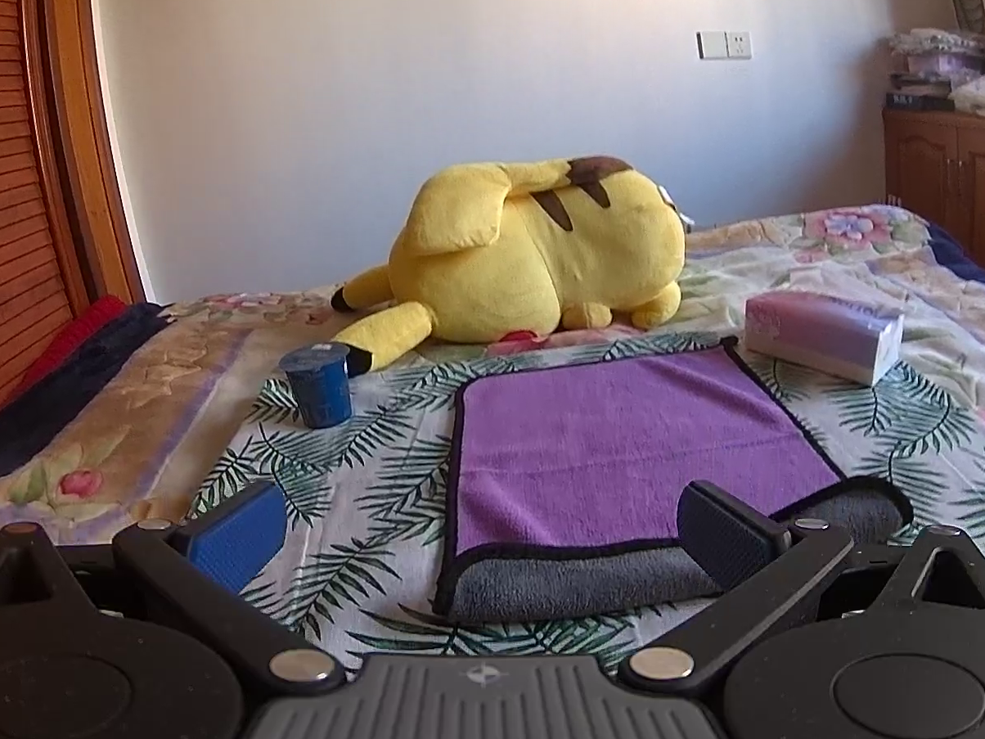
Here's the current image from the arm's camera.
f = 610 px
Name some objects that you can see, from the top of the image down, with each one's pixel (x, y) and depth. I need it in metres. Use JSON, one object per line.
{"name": "white wall socket", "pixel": [739, 44], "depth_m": 1.496}
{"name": "white wall socket", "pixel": [712, 45], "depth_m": 1.503}
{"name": "yellow plush toy", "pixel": [483, 253], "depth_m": 0.691}
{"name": "purple tissue pack", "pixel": [859, 343], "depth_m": 0.471}
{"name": "blue cup", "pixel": [317, 376], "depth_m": 0.519}
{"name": "purple towel", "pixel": [565, 486], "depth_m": 0.409}

